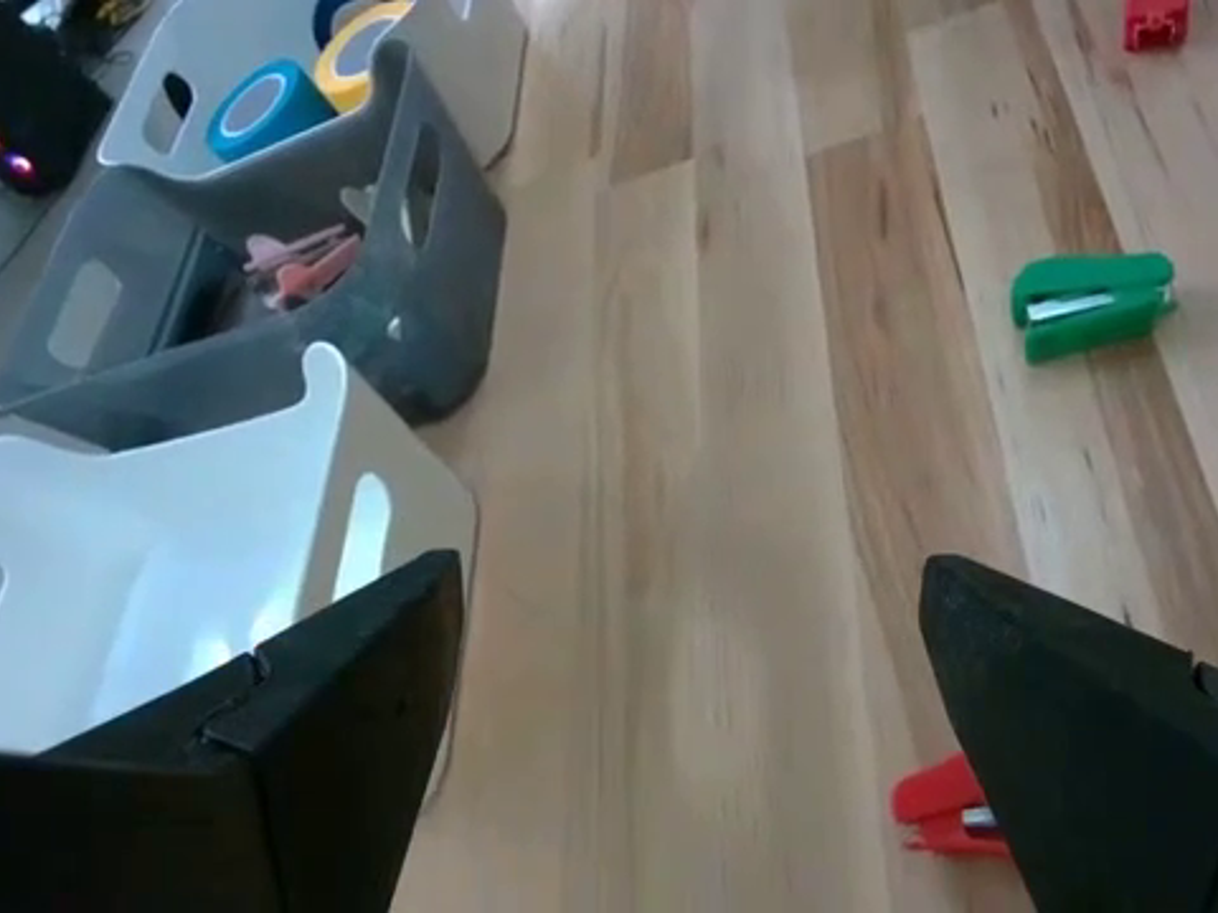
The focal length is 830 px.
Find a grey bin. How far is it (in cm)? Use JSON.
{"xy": [158, 381], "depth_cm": 29.2}
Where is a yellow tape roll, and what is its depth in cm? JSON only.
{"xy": [346, 59], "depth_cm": 39.3}
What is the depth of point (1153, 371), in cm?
21.9
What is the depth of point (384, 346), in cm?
28.7
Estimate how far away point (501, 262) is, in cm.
35.5
